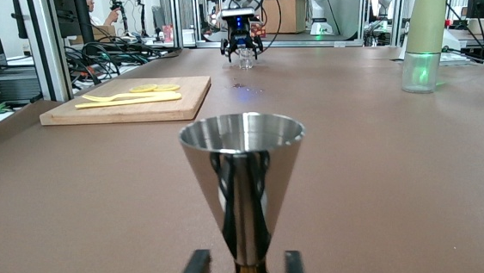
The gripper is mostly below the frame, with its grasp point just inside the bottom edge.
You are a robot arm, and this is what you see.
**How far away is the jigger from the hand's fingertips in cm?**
Estimated at 8.2 centimetres.

